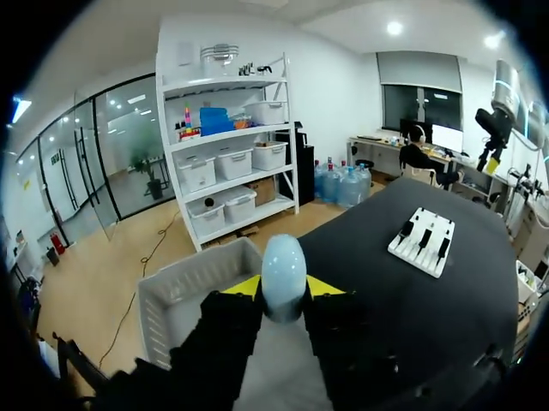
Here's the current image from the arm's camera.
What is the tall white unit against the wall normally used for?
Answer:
It is a shelving unit, used for storing bins and other items.
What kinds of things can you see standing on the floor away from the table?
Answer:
A white shelving unit and large water bottles.
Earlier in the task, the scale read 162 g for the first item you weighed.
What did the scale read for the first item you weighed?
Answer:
The scale read 162 g for the first item.
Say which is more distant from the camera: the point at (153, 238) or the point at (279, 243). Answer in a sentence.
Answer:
Comparing how far the point at (153, 238) and the point at (279, 243) are from the camera, the farther is the point at (153, 238).
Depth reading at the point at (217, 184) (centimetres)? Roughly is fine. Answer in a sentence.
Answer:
Seen from the camera, the point at (217, 184) lies at a depth of 141 cm.
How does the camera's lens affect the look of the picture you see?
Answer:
The view is a wide fisheye, with curved lines and dark corners.
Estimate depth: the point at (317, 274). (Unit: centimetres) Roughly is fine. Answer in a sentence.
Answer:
From where the picture was taken, the point at (317, 274) is about 34 cm away.
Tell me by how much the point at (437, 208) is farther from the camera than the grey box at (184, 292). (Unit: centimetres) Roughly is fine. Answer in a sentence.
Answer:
Compared with the grey box at (184, 292), the point at (437, 208) is farther from the lens by 22 cm.
